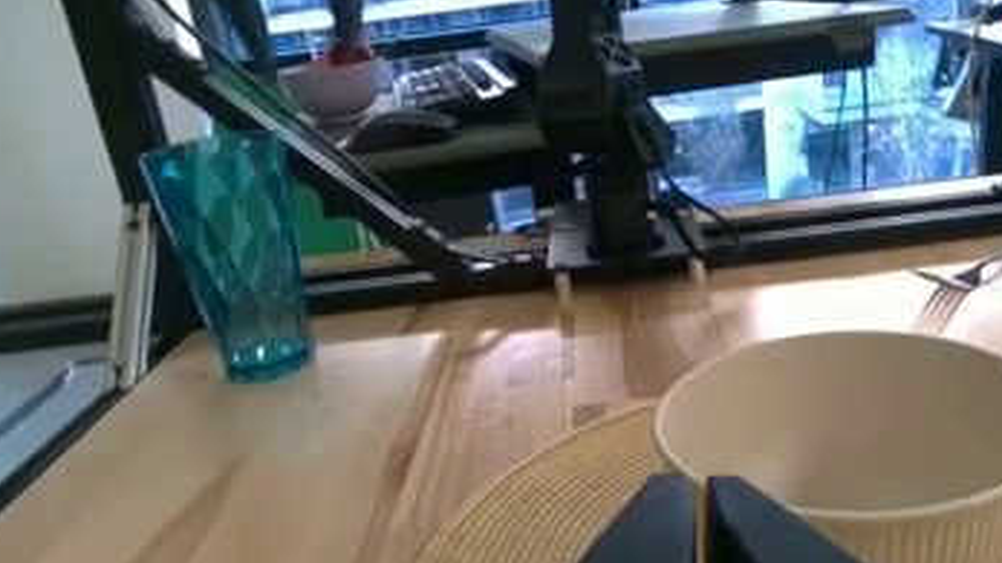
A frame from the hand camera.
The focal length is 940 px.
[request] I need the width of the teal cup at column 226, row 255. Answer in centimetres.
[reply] 8 centimetres
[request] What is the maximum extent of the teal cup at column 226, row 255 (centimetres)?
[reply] 16 centimetres
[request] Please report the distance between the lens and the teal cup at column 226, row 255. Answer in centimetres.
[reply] 61 centimetres
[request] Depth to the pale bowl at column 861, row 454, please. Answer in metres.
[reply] 0.40 metres
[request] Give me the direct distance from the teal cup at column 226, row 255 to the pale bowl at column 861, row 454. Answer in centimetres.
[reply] 43 centimetres
